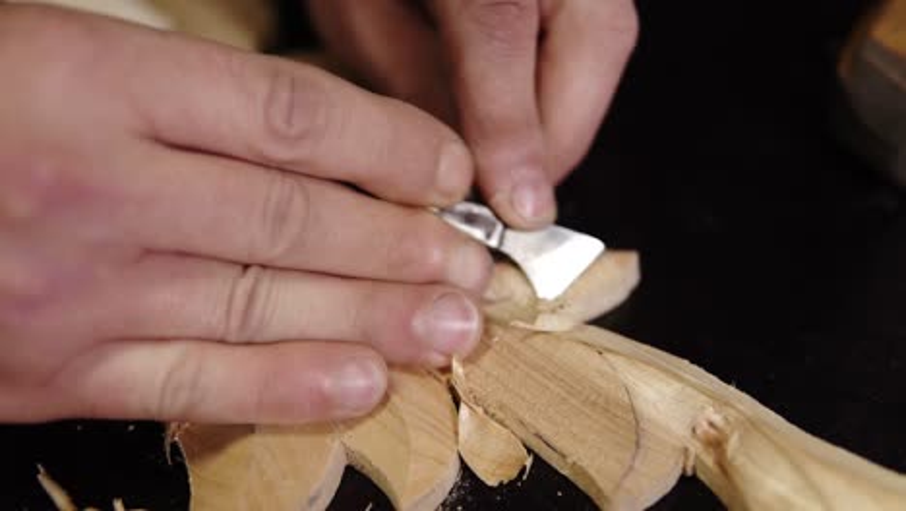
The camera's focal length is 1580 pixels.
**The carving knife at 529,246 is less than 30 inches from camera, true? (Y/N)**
Y

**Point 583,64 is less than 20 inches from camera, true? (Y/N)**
Y

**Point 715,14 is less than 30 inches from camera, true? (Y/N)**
Y

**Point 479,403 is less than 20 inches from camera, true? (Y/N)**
Y

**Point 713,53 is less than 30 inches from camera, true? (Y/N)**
Y

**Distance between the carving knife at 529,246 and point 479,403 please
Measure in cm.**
4.0 centimeters

